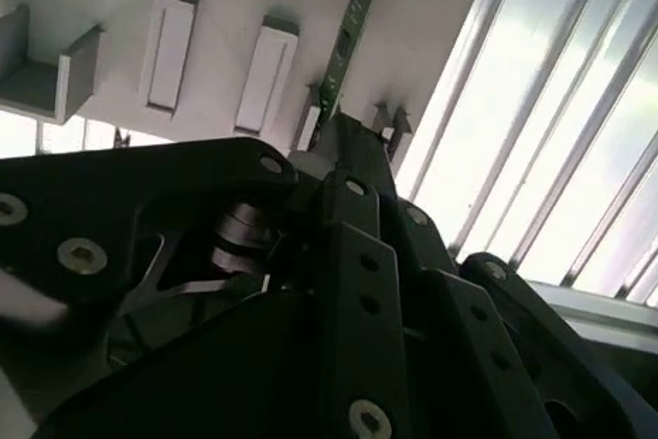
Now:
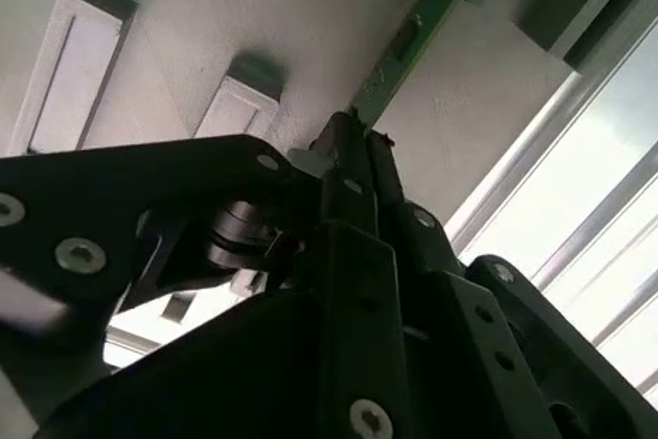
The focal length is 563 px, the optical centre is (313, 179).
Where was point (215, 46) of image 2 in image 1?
[252, 10]
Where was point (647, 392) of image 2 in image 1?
[620, 213]
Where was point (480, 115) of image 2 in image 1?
[431, 20]
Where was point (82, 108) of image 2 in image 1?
[178, 67]
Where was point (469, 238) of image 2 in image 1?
[450, 112]
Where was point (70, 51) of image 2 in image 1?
[166, 32]
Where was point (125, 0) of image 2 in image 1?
out of view
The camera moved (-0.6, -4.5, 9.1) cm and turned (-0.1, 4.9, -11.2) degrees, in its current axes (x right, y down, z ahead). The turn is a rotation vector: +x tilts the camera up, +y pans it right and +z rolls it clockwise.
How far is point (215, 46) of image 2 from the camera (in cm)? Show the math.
Match in image 1: (252, 10)
Lens distortion: small
Without the rotation = (252, 10) rotated by (0.1, -4.9, 11.2) degrees = (238, -6)
Parallax in y = -6 − 46 = -52 px
Pixels from centre = -6 − 179 = -185 px
Depth = (focal length × move down − pixels from centre × move ahead) / parallax = (563 × (-4.5) − (-185) × 9.1) / (-52) = (-2533.5 − (-1683.5)) / (-52) = -850 / (-52) = 16.3 cm
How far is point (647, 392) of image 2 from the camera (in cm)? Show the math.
Match in image 1: (620, 213)
Lens distortion: small
Without the rotation = (620, 213) rotated by (0.1, -4.9, 11.2) degrees = (549, 263)
Parallax in y = 263 − 392 = -129 px
Pixels from centre = 263 − 179 = 84 px
Depth = (focal length × move down − pixels from centre × move ahead) / parallax = (563 × (-4.5) − 84 × 9.1) / (-129) = (-2533.5 − 764.4) / (-129) = -3297.9 / (-129) = 25.6 cm
